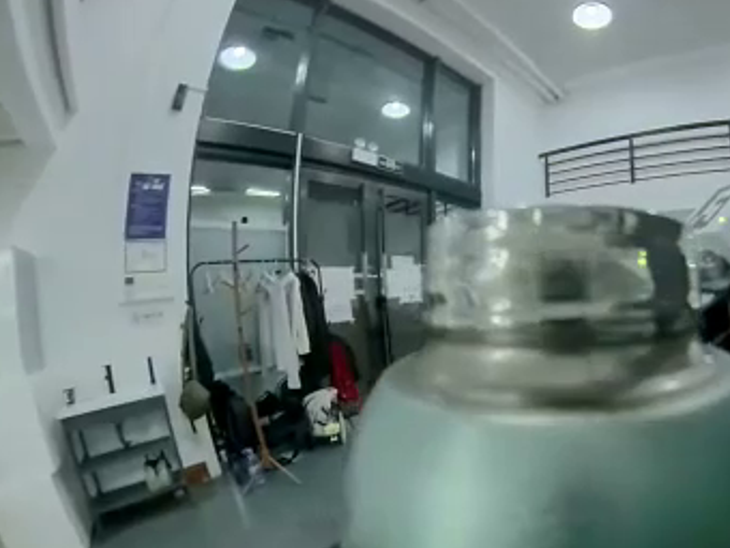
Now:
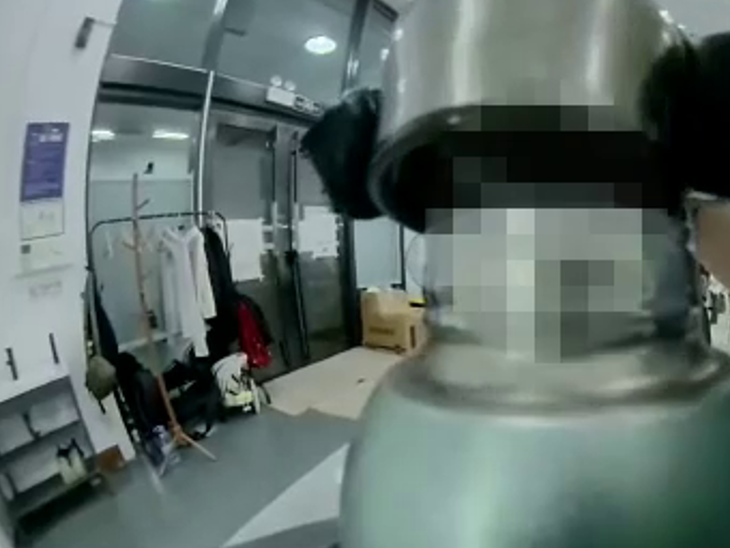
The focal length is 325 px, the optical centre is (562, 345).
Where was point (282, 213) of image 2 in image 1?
[371, 264]
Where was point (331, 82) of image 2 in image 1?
[410, 143]
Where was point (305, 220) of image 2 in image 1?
[393, 268]
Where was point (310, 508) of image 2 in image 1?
hidden
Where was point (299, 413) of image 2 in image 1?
hidden
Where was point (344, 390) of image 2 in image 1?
hidden
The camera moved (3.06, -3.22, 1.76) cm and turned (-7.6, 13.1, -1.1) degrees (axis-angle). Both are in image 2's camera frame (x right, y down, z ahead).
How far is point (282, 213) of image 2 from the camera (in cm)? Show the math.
In image 1: (371, 264)
Lens distortion: too large to triangulate
Depth ≈ 252.8 cm
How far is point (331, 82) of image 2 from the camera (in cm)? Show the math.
In image 1: (410, 143)
Lens distortion: too large to triangulate
Depth ≈ 268.6 cm
